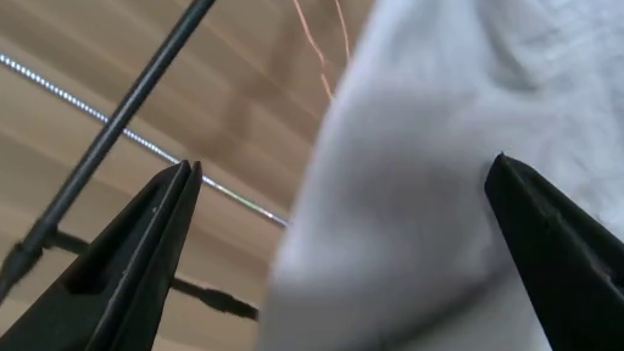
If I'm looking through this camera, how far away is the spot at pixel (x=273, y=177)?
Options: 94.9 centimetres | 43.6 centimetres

94.9 centimetres

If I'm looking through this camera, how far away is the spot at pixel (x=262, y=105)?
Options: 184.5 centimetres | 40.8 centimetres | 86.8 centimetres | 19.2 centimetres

86.8 centimetres

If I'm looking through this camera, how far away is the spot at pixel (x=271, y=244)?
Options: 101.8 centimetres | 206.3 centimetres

101.8 centimetres

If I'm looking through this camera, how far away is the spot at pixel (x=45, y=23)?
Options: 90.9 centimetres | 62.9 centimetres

62.9 centimetres

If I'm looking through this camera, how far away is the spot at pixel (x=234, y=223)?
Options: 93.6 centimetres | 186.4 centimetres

93.6 centimetres

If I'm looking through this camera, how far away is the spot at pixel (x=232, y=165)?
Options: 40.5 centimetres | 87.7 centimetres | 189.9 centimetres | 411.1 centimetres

87.7 centimetres

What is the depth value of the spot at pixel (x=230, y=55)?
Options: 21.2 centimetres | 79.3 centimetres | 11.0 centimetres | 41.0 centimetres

79.3 centimetres

